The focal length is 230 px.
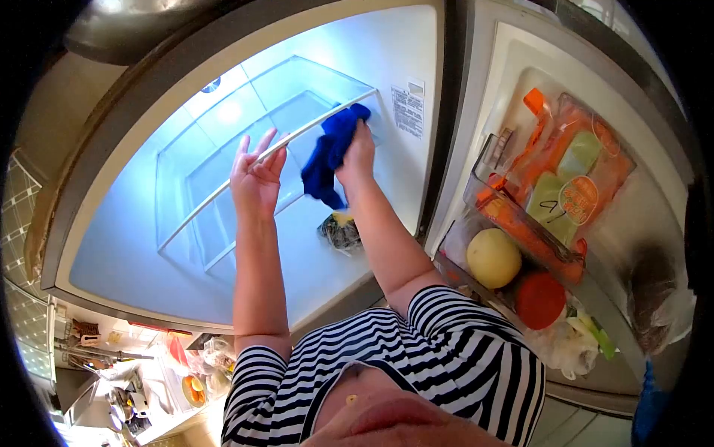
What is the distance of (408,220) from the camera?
622 millimetres

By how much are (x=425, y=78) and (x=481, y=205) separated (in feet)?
0.582

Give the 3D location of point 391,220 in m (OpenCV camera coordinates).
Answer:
(0.059, -0.006, 0.387)

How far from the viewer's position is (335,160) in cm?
36.2

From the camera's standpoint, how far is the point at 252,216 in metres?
0.304

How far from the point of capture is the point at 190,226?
1.435ft

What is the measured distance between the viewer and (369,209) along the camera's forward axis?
0.379 metres

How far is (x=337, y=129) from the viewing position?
344mm

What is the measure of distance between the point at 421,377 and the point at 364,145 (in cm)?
33.1

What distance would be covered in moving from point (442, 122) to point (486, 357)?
1.065 ft

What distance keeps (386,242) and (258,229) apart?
0.687 feet

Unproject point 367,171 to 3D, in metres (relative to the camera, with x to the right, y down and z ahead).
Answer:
(0.018, -0.084, 0.369)

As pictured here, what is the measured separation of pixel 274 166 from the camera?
0.330 metres

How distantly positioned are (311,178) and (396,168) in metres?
0.193

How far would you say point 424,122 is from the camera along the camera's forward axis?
1.021ft

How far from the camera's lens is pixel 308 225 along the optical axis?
754 mm

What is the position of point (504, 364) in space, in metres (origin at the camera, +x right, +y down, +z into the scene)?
(0.128, 0.118, 0.139)

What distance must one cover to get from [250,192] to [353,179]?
6.46 inches
